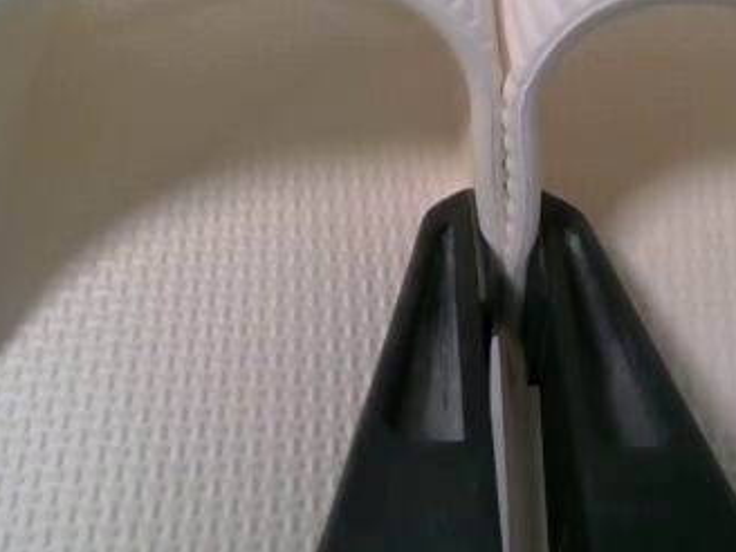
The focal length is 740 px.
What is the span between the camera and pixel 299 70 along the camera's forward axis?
0.727ft

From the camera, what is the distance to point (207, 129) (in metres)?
0.226

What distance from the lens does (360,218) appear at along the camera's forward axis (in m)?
0.213

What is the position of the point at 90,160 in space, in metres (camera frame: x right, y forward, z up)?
(-0.079, 0.222, 0.034)

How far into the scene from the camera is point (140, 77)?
22.4 centimetres

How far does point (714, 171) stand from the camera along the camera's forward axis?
7.45 inches

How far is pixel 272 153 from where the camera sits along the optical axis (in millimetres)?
224

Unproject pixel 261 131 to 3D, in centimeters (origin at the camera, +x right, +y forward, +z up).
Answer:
(-3.1, 22.6, 4.4)

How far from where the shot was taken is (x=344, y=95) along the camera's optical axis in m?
0.222

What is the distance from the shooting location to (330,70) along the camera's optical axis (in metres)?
0.219

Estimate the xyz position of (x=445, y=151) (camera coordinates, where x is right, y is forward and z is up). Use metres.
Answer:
(0.023, 0.212, 0.036)

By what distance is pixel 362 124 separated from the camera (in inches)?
8.69
